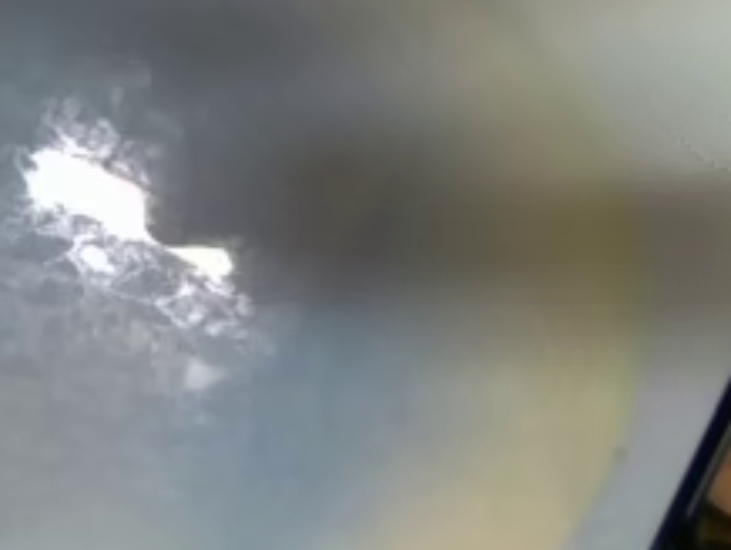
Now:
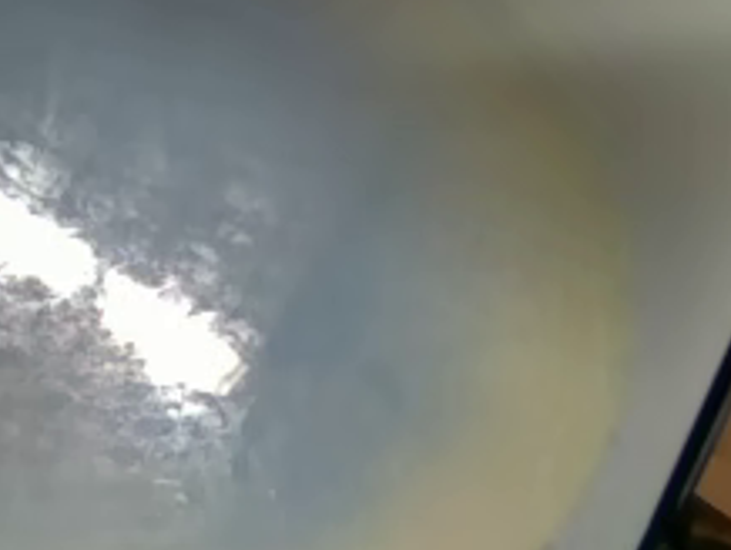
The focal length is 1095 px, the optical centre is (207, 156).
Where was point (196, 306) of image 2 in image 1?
moved
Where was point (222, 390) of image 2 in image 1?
moved
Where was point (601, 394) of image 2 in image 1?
moved
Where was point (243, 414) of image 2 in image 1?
moved
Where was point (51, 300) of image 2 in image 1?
moved
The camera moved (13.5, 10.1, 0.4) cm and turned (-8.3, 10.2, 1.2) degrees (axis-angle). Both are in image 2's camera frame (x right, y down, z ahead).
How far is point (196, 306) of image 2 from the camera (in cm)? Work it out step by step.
Match in image 1: it moved, so can't triangulate
Estimated depth ≈ 7.0 cm
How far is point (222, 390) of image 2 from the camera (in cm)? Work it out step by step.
Match in image 1: it moved, so can't triangulate
Estimated depth ≈ 7.4 cm
